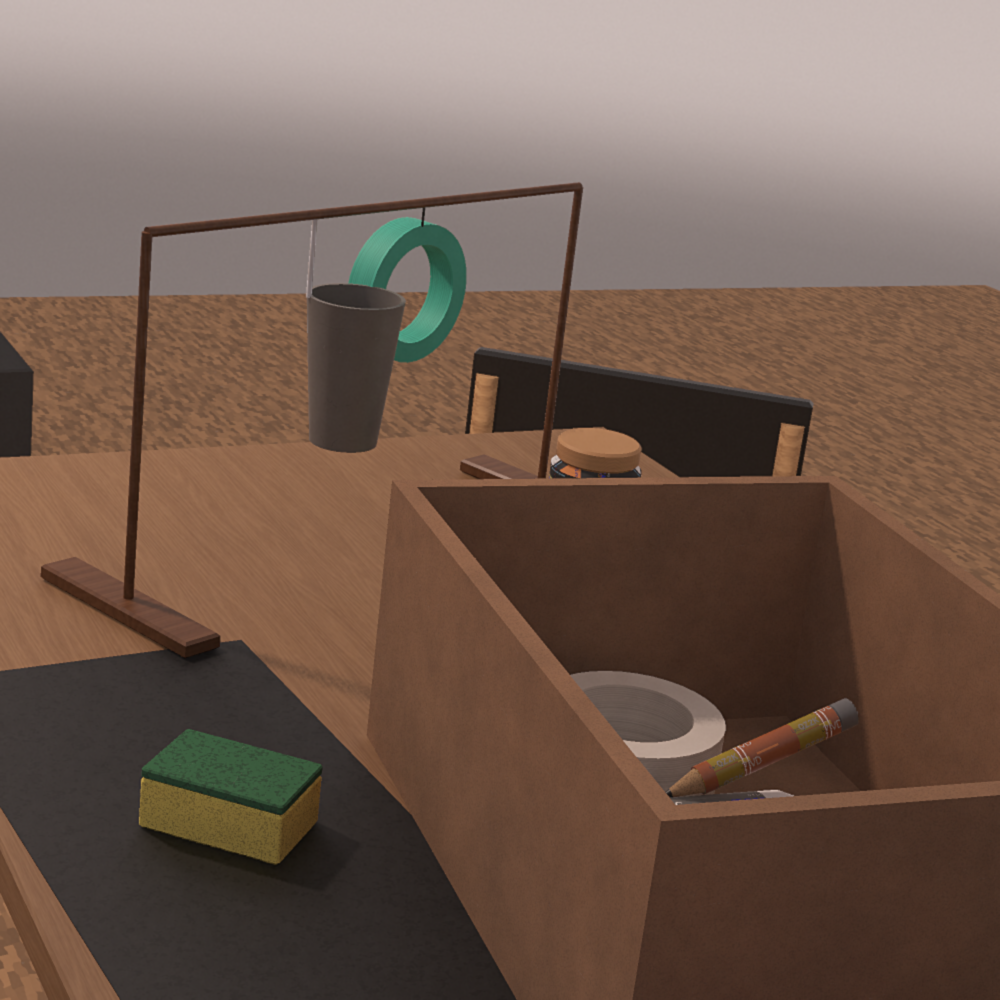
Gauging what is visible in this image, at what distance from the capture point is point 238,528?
1501 millimetres

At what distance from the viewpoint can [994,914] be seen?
0.874m

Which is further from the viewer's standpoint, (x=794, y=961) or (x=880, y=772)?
(x=880, y=772)

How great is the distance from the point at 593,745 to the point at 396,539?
308 millimetres

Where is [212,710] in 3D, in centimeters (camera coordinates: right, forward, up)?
(-18.1, 120.8, -13.2)

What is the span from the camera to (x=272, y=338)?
5388 mm

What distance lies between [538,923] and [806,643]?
15.64 inches

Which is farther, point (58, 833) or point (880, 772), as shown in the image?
point (880, 772)

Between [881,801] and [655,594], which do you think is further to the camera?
[655,594]

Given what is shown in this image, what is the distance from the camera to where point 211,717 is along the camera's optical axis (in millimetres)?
1199

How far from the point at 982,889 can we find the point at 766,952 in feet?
0.353

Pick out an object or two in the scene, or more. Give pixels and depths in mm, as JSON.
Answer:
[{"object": "marker", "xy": [767, 749], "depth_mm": 1075}, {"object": "cup", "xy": [350, 362], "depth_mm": 1362}]

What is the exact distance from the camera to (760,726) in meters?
1.268

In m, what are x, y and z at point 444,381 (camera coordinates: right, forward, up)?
(-0.150, 5.187, 0.320)

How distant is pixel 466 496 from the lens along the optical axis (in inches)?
45.22

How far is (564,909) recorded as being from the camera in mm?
893

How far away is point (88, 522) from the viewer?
1478 mm

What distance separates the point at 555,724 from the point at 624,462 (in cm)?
51.7
